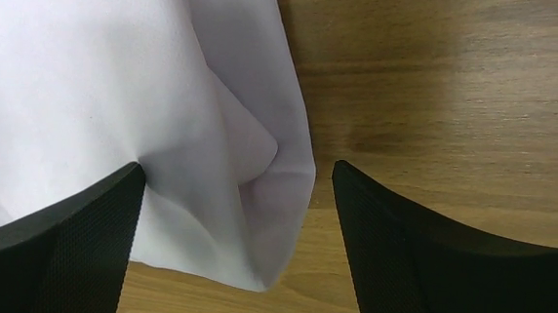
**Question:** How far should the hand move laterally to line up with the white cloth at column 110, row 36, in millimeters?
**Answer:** left by 42 mm

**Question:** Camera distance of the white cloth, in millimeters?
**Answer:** 131 mm

